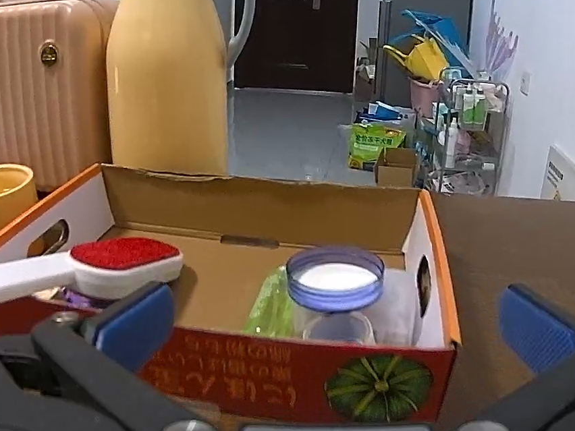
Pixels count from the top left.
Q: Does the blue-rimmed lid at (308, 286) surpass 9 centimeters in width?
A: No
